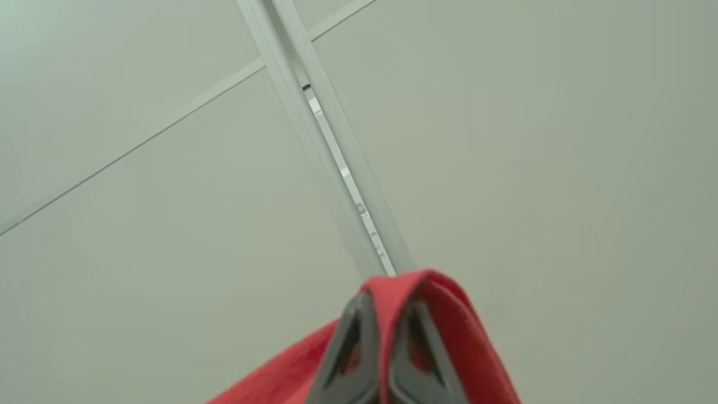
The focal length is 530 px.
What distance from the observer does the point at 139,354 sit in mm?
824

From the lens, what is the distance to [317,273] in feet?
2.518

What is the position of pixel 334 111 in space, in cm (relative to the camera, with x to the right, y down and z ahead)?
(-3.7, -13.1, 81.0)

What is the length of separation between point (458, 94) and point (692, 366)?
477 mm

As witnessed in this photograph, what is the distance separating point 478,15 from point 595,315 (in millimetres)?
453

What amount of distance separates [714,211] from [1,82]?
1.153 meters

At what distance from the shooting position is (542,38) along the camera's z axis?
765 mm

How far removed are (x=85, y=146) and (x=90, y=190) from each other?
2.99 inches

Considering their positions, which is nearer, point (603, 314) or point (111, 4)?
point (603, 314)

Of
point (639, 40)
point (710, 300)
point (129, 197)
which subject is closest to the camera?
point (710, 300)

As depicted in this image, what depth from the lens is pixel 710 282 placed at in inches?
25.67

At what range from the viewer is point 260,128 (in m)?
0.824

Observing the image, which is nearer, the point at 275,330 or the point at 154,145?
the point at 275,330

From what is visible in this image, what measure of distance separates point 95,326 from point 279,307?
0.325 metres

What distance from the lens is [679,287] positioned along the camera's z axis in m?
0.662

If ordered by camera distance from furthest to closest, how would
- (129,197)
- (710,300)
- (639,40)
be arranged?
(129,197), (639,40), (710,300)

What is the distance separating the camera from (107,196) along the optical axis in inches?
34.53

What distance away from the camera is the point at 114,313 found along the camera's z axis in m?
0.845

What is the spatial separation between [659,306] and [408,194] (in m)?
0.364

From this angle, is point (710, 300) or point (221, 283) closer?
point (710, 300)

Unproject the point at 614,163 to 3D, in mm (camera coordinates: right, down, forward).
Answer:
(338, -50, 709)

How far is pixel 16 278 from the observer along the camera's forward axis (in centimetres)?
90.6

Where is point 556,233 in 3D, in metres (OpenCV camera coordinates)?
(0.267, 0.044, 0.716)
